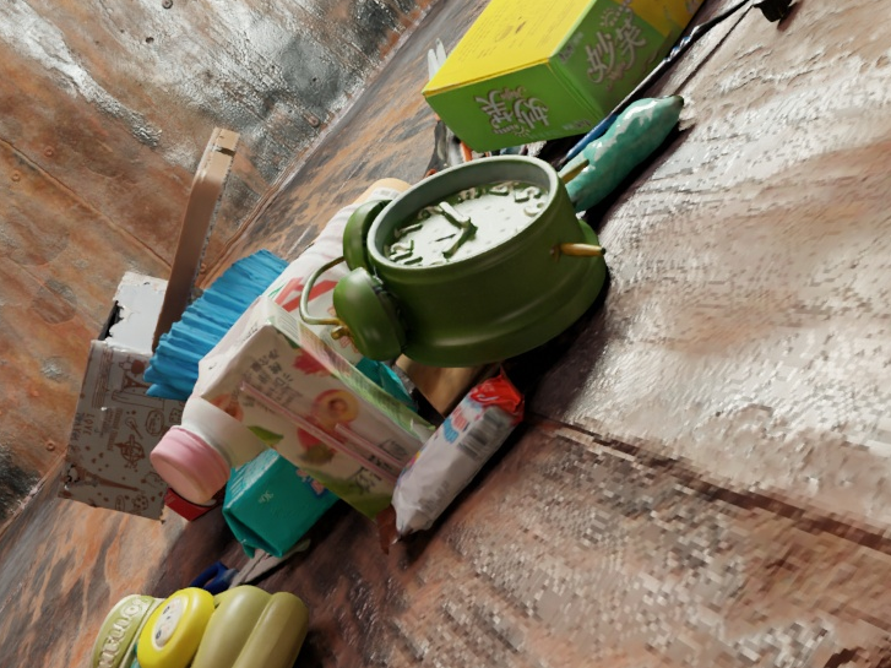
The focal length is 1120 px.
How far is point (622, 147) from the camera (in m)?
0.621
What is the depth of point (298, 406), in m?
0.540
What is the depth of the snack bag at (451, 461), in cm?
52.0
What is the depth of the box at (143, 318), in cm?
83.3
